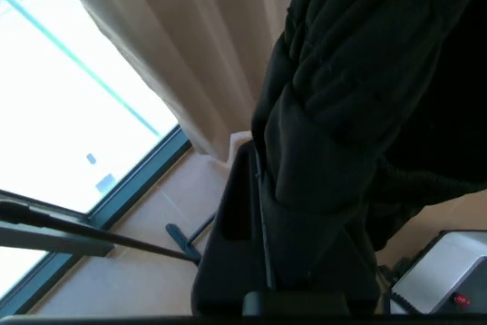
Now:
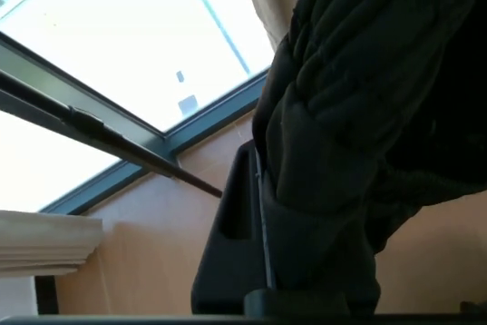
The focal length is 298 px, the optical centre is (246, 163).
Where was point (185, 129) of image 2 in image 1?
[109, 204]
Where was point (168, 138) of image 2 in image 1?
[92, 218]
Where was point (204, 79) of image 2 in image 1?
[116, 152]
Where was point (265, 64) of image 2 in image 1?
[170, 125]
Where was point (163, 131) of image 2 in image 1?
[86, 212]
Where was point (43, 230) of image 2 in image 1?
out of view
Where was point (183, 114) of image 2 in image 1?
[102, 193]
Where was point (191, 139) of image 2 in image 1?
[117, 211]
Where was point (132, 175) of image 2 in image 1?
[63, 267]
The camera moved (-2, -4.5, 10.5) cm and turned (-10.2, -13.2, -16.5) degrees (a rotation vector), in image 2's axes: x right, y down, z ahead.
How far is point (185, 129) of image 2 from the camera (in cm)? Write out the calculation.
In image 1: (109, 204)
Lens distortion: small
Corrected for the turn = (109, 204) rotated by (10.2, 13.2, 16.5) degrees = (186, 122)
Parallax in y = 122 − 129 = -7 px, too small to triangulate
Depth by eye ≈ 129.7 cm
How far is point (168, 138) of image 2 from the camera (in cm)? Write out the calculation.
In image 1: (92, 218)
Lens distortion: small
Corrected for the turn = (92, 218) rotated by (10.2, 13.2, 16.5) degrees = (170, 130)
Parallax in y = 130 − 138 = -8 px, too small to triangulate
Depth by eye ≈ 131.2 cm
